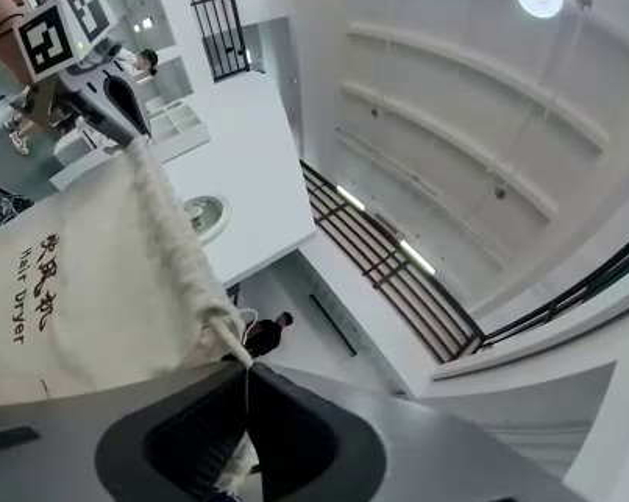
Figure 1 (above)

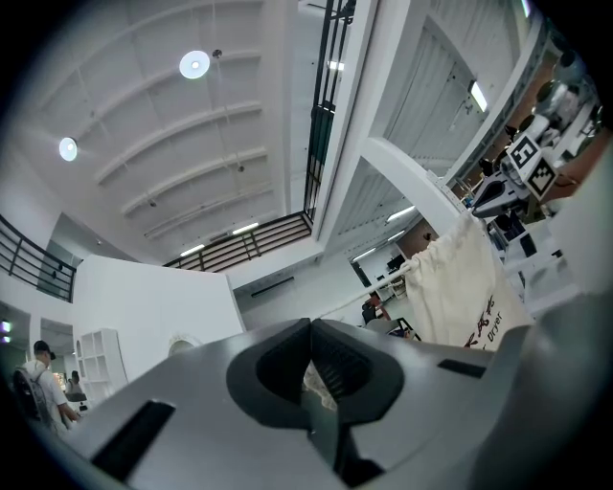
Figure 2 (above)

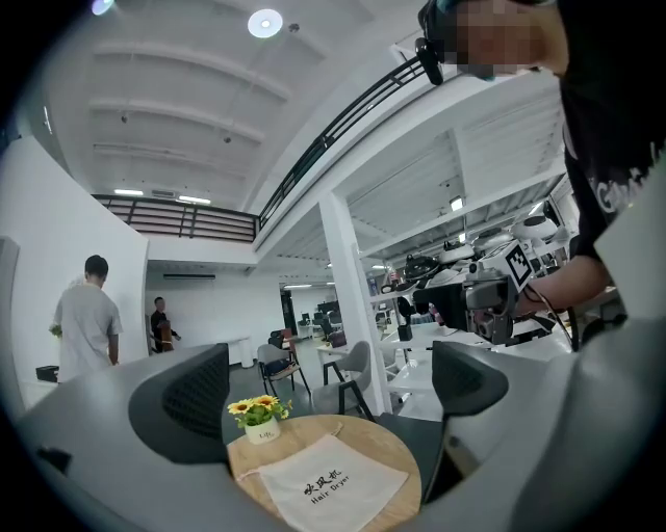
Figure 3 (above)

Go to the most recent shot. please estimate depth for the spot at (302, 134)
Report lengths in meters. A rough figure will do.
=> I'd say 3.4 m.
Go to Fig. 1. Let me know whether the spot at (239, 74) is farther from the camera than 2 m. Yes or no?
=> Yes
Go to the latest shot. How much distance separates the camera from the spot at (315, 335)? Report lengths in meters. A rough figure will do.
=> Roughly 6.9 m from the viewpoint.
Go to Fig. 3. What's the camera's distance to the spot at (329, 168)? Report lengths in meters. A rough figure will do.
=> About 1.7 m from the camera.
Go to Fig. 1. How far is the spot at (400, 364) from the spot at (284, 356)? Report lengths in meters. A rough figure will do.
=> Somewhere around 1.9 m.
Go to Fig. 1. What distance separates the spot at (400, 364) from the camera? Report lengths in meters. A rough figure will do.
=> It's about 2.7 m away.
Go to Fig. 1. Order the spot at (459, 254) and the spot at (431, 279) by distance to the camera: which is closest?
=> The spot at (431, 279) is nearer the lens.
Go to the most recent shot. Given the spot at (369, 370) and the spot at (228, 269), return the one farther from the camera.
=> The spot at (228, 269) is deeper.
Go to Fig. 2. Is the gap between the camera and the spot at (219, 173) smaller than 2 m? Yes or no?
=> No
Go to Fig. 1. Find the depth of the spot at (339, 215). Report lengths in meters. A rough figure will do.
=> The depth is 4.0 m.
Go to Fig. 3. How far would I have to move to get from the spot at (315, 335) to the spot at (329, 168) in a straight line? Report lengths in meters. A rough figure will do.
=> About 6.8 m, straight-line.
